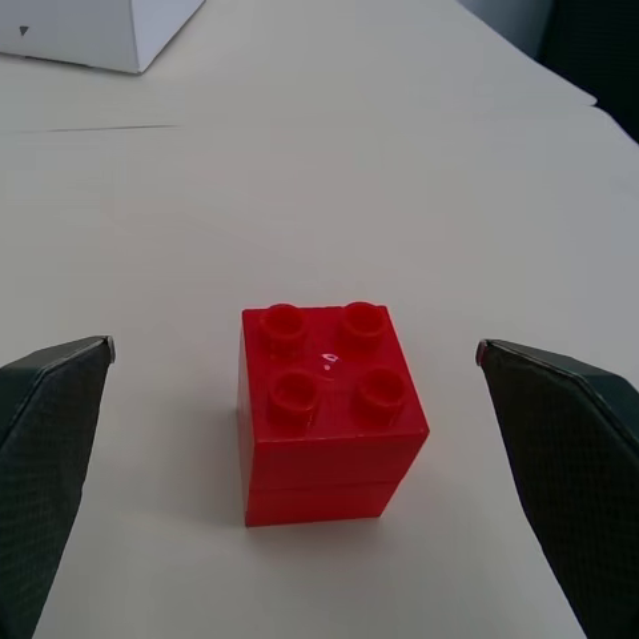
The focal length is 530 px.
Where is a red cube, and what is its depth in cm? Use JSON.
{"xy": [330, 412], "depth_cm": 10.0}
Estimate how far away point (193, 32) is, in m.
0.339
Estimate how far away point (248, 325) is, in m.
0.114
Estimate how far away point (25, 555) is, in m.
0.064
